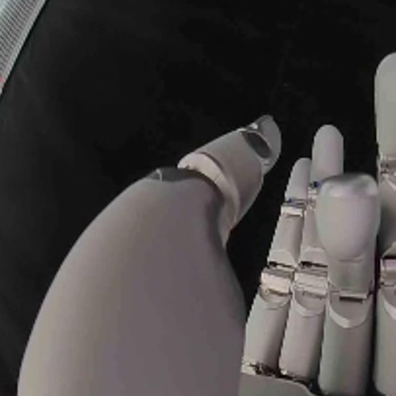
- I'm trying to figure out how much farther back pixel column 143, row 77 is than pixel column 355, row 106. Any idea? I need it in centimeters. Return JSON.
- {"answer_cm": 23.1}
- I'm trying to figure out how much farther back pixel column 30, row 96 is than pixel column 10, row 367. Any idea? I need it in centimeters. Return JSON.
- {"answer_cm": 23.4}
- Give me the difference in range between pixel column 106, row 53 and pixel column 287, row 5, the first being farther. I need it in centimeters. Return JSON.
- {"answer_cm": 22.5}
- How distant is pixel column 10, row 367 from pixel column 30, row 96? I need it in centimeters. Return JSON.
- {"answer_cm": 85.2}
